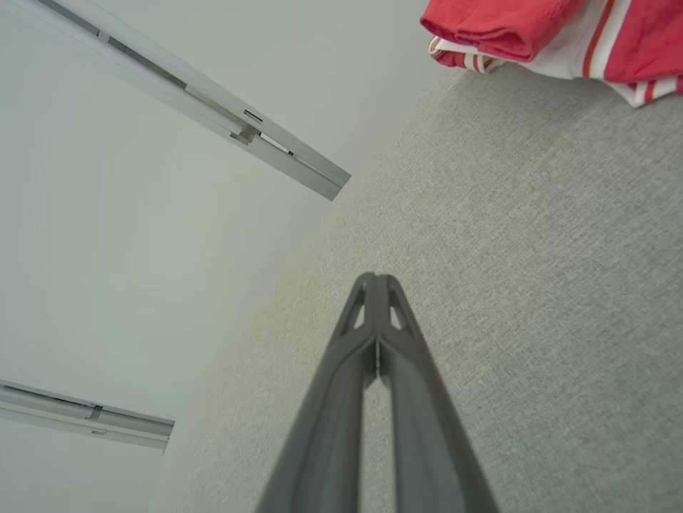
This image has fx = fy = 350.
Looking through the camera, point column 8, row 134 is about 54.4 cm away.
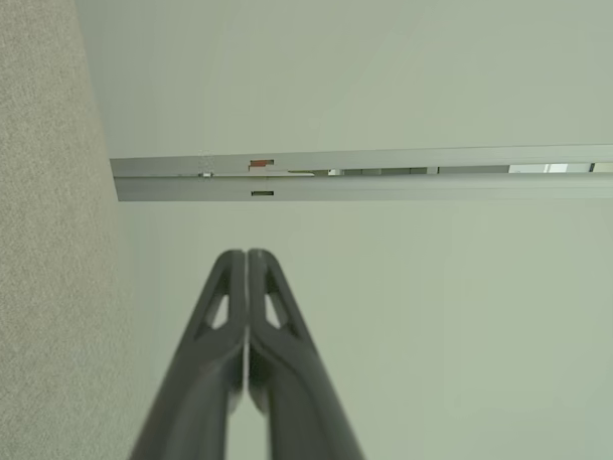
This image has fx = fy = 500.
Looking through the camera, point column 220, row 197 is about 75.5 cm away.
